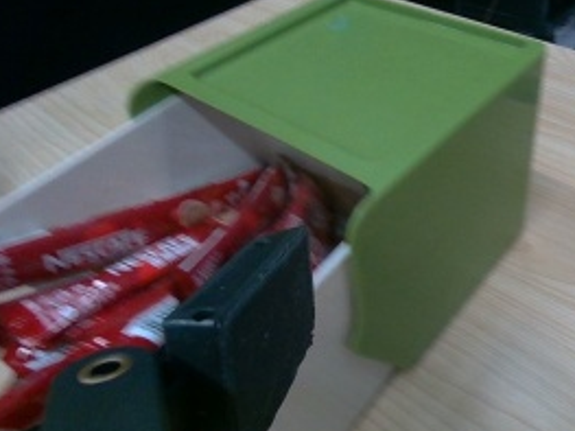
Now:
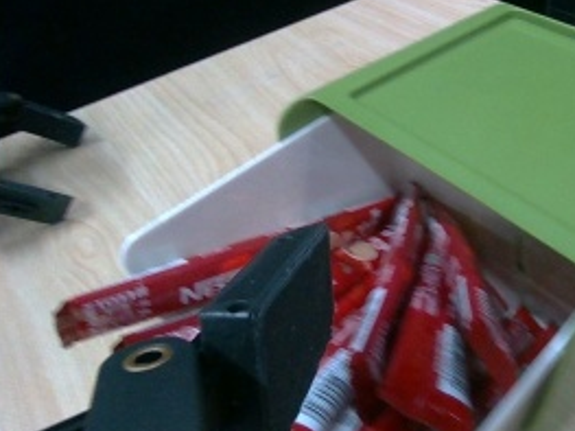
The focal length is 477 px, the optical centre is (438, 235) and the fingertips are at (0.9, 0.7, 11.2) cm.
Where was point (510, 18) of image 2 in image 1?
out of view
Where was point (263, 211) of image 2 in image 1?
[125, 185]
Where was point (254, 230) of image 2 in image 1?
[118, 203]
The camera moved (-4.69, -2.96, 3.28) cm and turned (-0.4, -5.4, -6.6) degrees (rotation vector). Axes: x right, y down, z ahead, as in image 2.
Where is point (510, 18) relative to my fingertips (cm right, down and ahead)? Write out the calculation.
In image 1: out of view, so can't triangulate
Depth by eye ≈ 24.0 cm
Right of the camera = (x − centre x) × depth ÷ focal length = (510 − 438) × 24.0 ÷ 477 = 3.6 cm
Down from the camera = (y − centre y) × depth ÷ focal length = (18 − 235) × 24.0 ÷ 477 = -10.9 cm
From the fingertips = (right, down, depth) − fingertips = (3.6, -10.9, 24.0) − (0.9, 0.7, 11.2) = (2.7, -11.6, 12.8) cm
Between the fingers? no
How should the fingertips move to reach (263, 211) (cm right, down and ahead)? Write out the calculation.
In image 1: (125, 185)
Lens distortion: small
With the camera's turn undone = (125, 185) rotated by (0.4, 5.4, 6.6) degrees = (193, 153)
Parallax in x = 193 − 263 = -70 px
Pixels from centre = 193 − 438 = -245 px
Depth = (focal length × move right − pixels from centre × move ahead) ÷ parallax = (477 × (-4.69) − (-245) × 3.28) ÷ (-70) = (-2237.13 − (-803.6)) ÷ (-70) = -1433.53 ÷ (-70) = 20.5 cm
Right of the camera = (x − centre x) × depth ÷ focal length = (263 − 438) × 20.5 ÷ 477 = -7.5 cm
Down from the camera = (y − centre y) × depth ÷ focal length = (211 − 235) × 20.5 ÷ 477 = -1.0 cm
From the fingertips = (right, down, depth) − fingertips = (-7.5, -1.0, 20.5) − (0.9, 0.7, 11.2) = (-8.4, -1.7, 9.3) cm
Between the fingers? no
